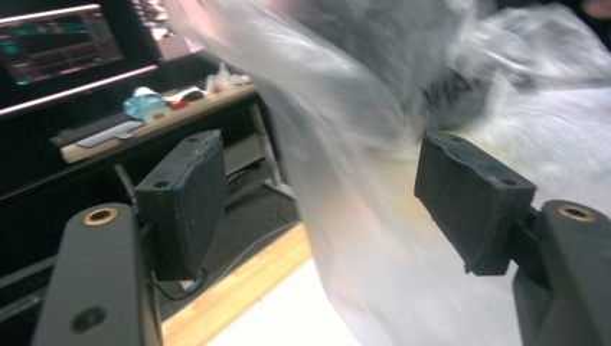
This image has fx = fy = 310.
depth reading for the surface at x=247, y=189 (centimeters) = 205.9
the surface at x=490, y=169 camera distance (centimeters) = 8.3
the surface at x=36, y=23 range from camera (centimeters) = 111.8
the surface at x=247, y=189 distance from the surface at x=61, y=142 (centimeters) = 110.1
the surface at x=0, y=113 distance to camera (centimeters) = 110.2
